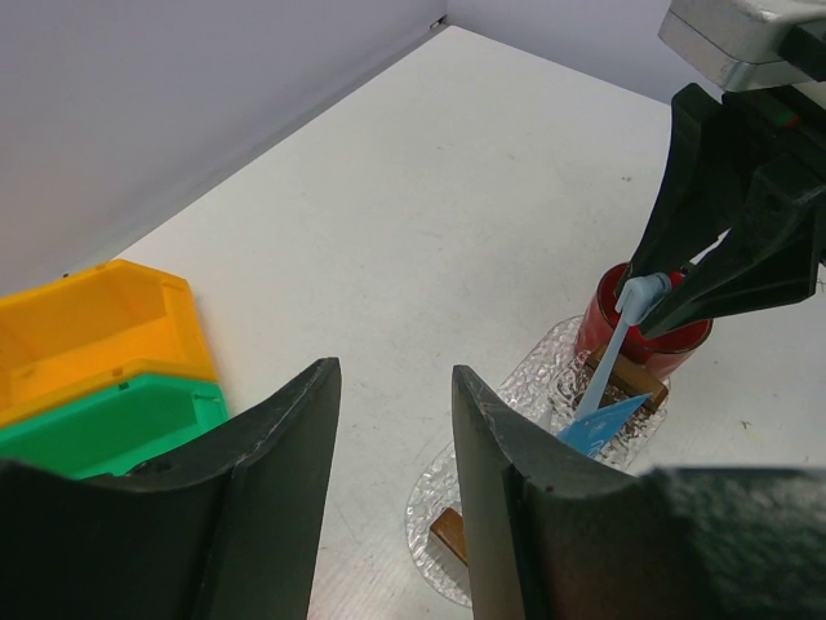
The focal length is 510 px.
gripper lateral delta to the red mug at 661,354: 187 mm right
tool tip to the red mug at 661,354 along axis: 134 mm
